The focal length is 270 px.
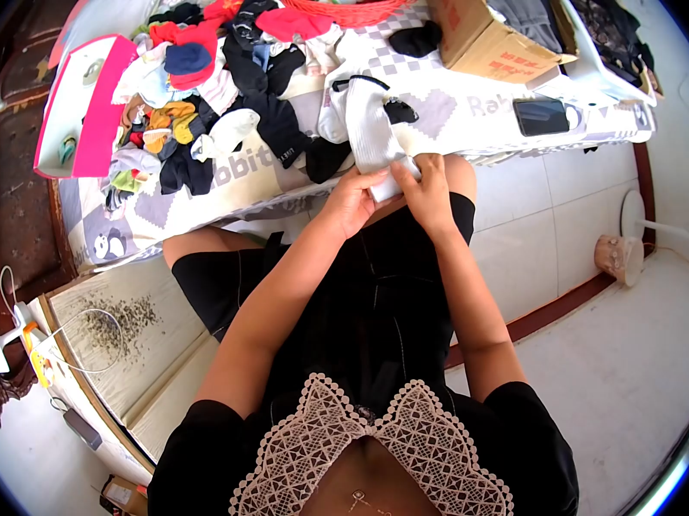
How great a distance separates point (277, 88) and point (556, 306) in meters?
1.377

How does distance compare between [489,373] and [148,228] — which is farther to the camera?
[148,228]

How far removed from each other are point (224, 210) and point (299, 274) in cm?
24.9

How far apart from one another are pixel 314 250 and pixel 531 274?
1042 mm

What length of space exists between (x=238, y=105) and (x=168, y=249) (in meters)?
0.344

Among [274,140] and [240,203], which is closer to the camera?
[274,140]

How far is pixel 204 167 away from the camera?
41.5cm

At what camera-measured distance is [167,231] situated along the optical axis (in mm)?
477

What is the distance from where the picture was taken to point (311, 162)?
43.4 cm

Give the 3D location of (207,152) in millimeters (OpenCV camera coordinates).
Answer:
(-226, -174, 372)

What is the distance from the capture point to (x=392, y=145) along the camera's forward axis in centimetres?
36.3

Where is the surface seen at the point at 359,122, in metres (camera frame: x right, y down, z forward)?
(0.025, -0.217, 0.386)

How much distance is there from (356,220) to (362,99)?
21.0cm

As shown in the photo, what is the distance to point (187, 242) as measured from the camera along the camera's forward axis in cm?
49.9

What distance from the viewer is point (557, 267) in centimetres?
94.5

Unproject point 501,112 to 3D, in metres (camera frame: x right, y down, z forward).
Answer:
(0.315, -0.290, 0.403)

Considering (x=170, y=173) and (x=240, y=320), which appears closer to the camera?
(x=240, y=320)

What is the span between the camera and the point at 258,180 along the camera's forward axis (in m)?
0.453

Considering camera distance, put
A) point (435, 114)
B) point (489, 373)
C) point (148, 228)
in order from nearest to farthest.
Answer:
point (489, 373)
point (435, 114)
point (148, 228)

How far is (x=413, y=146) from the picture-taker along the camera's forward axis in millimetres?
431

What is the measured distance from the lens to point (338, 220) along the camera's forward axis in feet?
1.178

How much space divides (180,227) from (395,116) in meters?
0.475

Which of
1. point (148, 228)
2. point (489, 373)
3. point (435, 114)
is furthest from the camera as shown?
point (148, 228)
